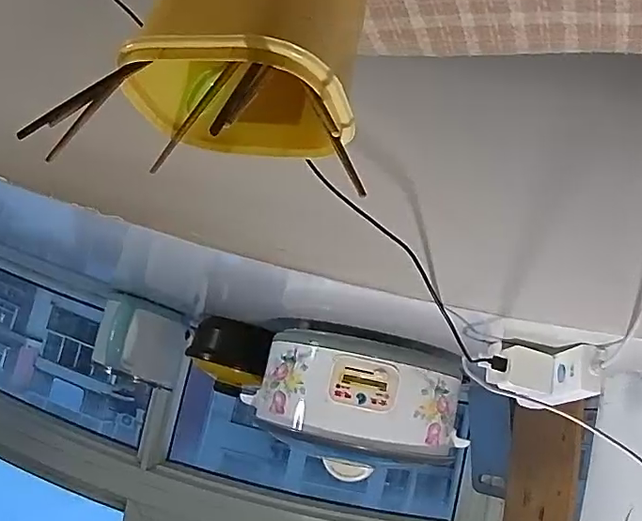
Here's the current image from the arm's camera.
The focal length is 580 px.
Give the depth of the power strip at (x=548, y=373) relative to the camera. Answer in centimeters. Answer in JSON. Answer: {"result_cm": 56.7}
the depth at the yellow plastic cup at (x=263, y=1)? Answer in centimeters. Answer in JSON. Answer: {"result_cm": 29.2}
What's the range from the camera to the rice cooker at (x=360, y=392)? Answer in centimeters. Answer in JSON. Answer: {"result_cm": 66.7}
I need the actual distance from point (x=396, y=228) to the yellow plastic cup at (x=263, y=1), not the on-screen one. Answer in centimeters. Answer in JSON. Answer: {"result_cm": 26.4}
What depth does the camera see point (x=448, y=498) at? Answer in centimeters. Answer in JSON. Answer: {"result_cm": 118.8}
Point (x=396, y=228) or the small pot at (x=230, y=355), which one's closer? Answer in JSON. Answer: {"result": "point (x=396, y=228)"}
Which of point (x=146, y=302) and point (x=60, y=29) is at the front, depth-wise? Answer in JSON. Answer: {"result": "point (x=60, y=29)"}
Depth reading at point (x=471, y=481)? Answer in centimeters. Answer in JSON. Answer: {"result_cm": 117.2}
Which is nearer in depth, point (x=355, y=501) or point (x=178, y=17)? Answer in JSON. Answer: {"result": "point (x=178, y=17)"}
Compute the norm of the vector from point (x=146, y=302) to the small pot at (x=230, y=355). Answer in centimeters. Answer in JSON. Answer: {"result_cm": 20.3}
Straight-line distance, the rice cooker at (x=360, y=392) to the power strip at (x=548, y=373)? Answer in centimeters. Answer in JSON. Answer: {"result_cm": 21.5}
